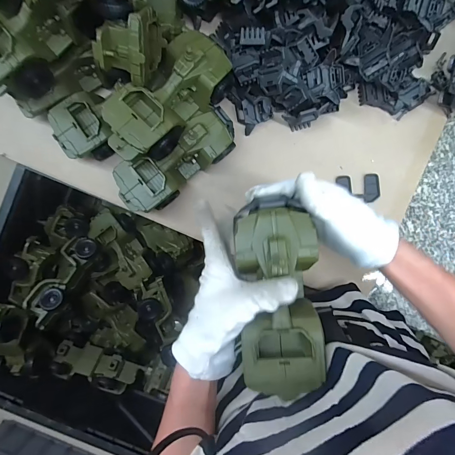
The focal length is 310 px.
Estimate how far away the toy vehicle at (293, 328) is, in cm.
30.5
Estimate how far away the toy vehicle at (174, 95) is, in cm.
40.5
